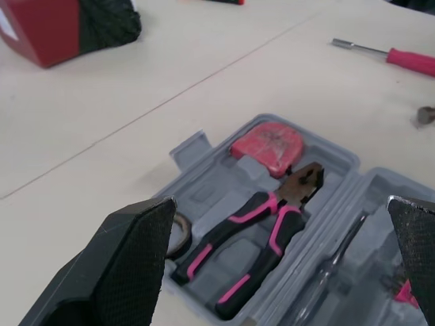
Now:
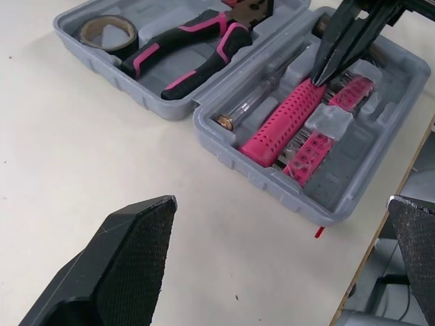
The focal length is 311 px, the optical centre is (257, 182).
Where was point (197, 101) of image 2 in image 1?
[253, 318]
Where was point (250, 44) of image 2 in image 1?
[303, 227]
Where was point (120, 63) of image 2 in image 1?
[174, 270]
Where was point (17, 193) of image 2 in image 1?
out of view
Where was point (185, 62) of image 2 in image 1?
[237, 257]
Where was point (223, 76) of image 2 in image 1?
[278, 279]
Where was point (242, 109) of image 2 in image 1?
[302, 317]
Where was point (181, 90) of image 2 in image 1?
[235, 302]
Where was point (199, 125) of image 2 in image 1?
out of view
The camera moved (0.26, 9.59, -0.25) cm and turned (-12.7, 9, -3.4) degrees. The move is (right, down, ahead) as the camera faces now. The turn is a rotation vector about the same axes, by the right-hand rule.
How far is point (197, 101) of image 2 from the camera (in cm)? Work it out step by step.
Match in image 1: (253, 318)
Lens distortion: small
Without the rotation = (253, 318) rotated by (12.7, -9, 3.4) degrees = (200, 242)
Disparity in y = 242 - 101 = 141 px
Pixels from centre = 242 - 182 = 60 px
Depth = (focal length × move down - pixels from centre × move ahead) / disparity = (311 × 9.59 - 60 × (-0.25)) / 141 = (2982.49 - (-15)) / 141 = 2997.49 / 141 = 21.3 cm
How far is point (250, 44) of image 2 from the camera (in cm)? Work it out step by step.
Match in image 1: (303, 227)
Lens distortion: small
Without the rotation = (303, 227) rotated by (12.7, -9, 3.4) degrees = (253, 159)
Disparity in y = 159 - 44 = 115 px
Pixels from centre = 159 - 182 = -23 px
Depth = (focal length × move down - pixels from centre × move ahead) / disparity = (311 × 9.59 - (-23) × (-0.25)) / 115 = (2982.49 - 5.75) / 115 = 2976.74 / 115 = 25.9 cm
